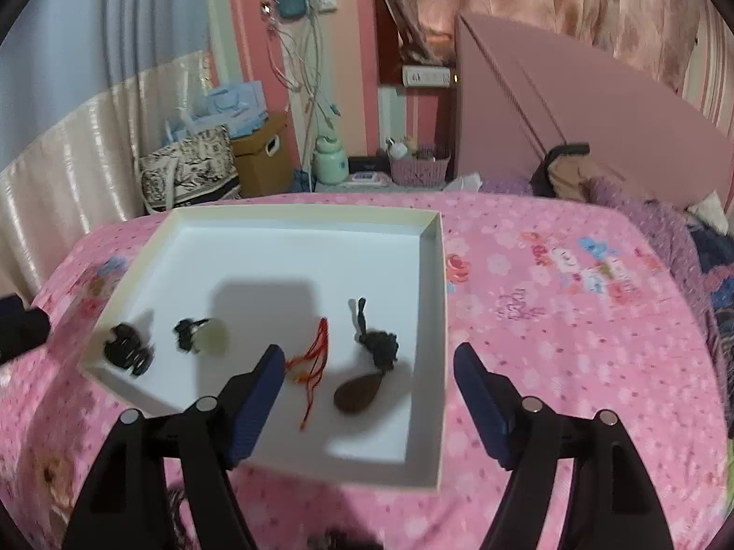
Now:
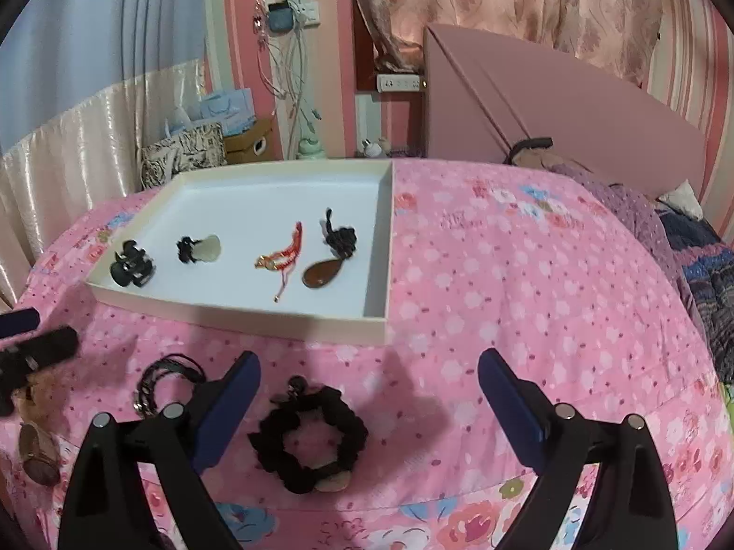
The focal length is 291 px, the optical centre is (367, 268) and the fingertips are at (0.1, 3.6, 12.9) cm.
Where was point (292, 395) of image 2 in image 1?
[331, 546]
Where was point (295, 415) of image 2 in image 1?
out of view
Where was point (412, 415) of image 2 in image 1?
out of view
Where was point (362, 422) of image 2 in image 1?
out of view
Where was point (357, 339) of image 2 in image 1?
[400, 488]
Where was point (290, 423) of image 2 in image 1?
out of view
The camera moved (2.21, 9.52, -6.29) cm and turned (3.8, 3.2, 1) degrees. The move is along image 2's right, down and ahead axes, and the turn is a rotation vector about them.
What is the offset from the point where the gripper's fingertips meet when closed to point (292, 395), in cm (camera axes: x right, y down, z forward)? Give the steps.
Match in image 1: (331, 546)
Lens distortion: too large to triangulate
Depth ≈ 16.1 cm
Right of the camera ≈ -4.6 cm
Down from the camera ≈ 7.7 cm
From the fingertips = (right, down, depth) - fingertips = (-4.6, 7.7, 16.1) - (0.1, 3.6, 12.9) = (-4.7, 4.1, 3.2) cm
Between the fingers? no
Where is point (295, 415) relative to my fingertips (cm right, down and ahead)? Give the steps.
Match in image 1: out of view, so can't triangulate
Depth ≈ 15.2 cm
Right of the camera ≈ -4.2 cm
Down from the camera ≈ 8.7 cm
From the fingertips = (right, down, depth) - fingertips = (-4.2, 8.7, 15.2) - (0.1, 3.6, 12.9) = (-4.3, 5.1, 2.3) cm
Between the fingers? no
